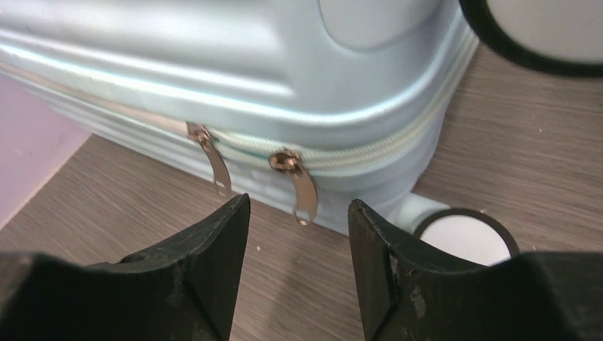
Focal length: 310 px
Query: Is the robot's tool lined up with the luggage @ 281,99, allowing 2.4 cm of error? Answer yes or no.
Result: no
Query: How far ahead along the tool axis is the luggage @ 281,99 from the TCP? Measure in centimetres.
Result: Roughly 0.6 cm ahead of the tips.
